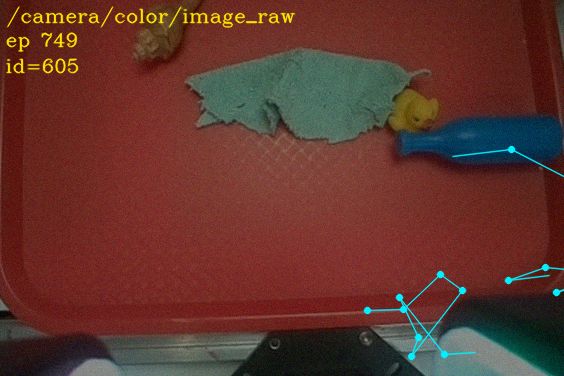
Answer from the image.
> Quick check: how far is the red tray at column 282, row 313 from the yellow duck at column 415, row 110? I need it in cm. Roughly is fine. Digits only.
17
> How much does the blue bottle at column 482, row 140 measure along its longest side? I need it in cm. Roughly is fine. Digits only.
12
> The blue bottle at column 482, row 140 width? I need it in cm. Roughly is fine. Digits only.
3
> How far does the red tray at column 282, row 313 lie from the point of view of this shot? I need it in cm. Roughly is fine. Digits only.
28
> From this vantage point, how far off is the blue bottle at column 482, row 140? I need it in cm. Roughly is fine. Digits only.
28
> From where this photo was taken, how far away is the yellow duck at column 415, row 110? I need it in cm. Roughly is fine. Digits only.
29
